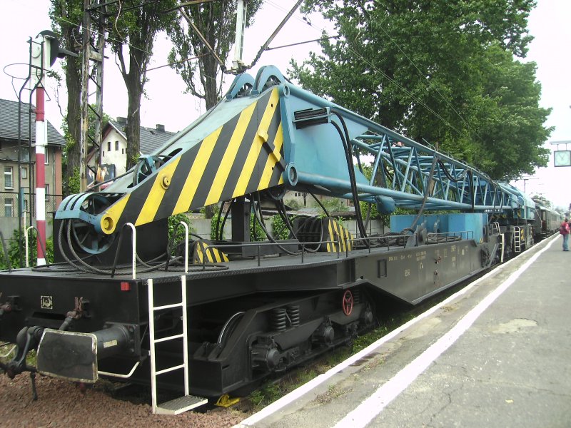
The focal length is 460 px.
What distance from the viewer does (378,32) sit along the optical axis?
716 inches

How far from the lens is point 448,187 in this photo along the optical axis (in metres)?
12.5

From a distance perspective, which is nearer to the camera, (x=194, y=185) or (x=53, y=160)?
(x=194, y=185)

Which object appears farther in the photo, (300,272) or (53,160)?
(53,160)

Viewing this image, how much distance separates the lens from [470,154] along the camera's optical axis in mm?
25219

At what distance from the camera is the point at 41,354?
140 inches

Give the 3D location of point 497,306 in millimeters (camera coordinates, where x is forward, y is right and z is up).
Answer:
(7672, 3562, -1556)

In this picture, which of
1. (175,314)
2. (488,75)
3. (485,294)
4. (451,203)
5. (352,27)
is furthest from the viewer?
(488,75)

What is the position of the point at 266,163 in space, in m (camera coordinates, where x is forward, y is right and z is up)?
(5.64, -0.23, 0.62)

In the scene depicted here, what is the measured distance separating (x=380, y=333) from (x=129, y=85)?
17.4 m

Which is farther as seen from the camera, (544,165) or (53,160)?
(544,165)

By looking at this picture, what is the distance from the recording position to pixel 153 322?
3576 mm

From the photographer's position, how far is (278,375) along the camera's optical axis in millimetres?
5531

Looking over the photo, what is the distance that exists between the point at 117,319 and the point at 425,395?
2.70 metres

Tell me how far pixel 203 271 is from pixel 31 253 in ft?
18.1

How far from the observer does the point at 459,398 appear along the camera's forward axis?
391cm

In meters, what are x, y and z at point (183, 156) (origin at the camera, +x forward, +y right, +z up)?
(4.76, -1.06, 0.60)

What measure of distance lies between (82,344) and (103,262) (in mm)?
1221

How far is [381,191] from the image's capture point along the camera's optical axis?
8.23m

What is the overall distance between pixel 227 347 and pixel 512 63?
3480 cm

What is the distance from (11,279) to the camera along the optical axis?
4.42m

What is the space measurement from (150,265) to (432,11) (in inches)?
640

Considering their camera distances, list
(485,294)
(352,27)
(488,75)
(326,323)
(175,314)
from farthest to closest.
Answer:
1. (488,75)
2. (352,27)
3. (485,294)
4. (326,323)
5. (175,314)
